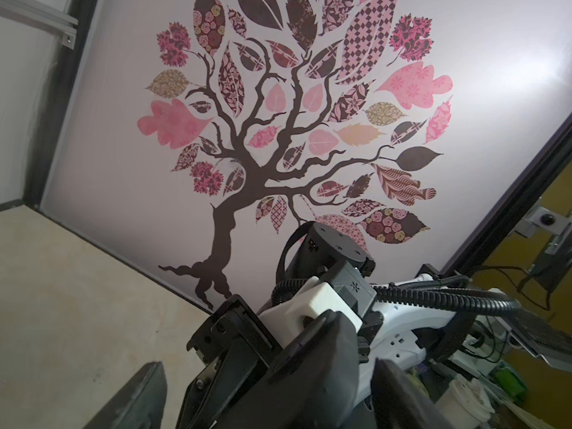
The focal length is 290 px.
depth reading for point [248, 208]: 29 inches
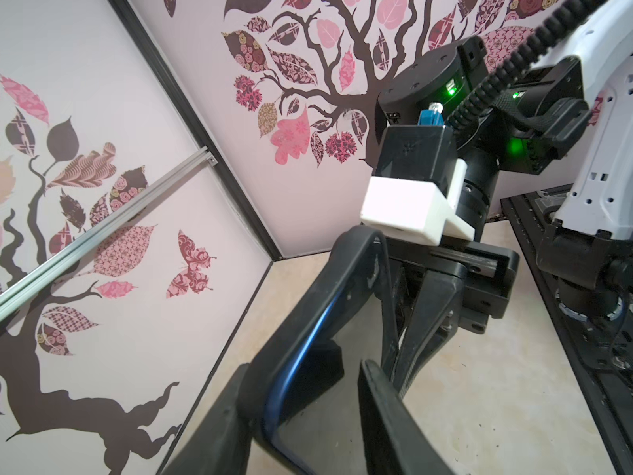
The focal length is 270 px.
depth reading for point [190, 426]: 24 inches
